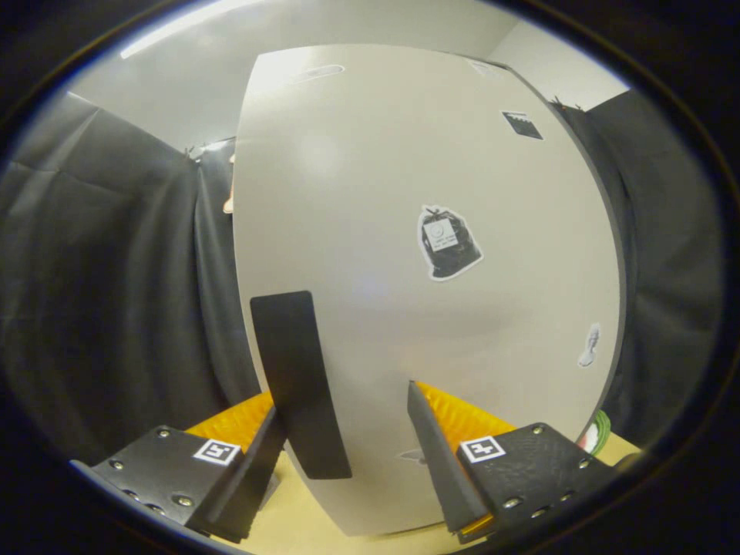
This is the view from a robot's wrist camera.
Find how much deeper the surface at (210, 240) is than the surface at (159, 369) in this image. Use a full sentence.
In this image, the surface at (210, 240) is behind the surface at (159, 369) by roughly 244 millimeters.
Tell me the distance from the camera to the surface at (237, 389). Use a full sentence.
The estimated depth of the surface at (237, 389) from the camera is 662 millimeters.
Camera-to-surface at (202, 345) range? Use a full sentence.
The image puts the surface at (202, 345) at a depth of 633 millimeters.
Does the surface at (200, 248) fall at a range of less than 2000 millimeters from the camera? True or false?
True.
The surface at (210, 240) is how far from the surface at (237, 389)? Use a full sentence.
The distance from the surface at (237, 389) to the surface at (210, 240) is 570 millimeters.
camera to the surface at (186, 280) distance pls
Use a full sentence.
The surface at (186, 280) has a depth from the camera of 632 millimeters.
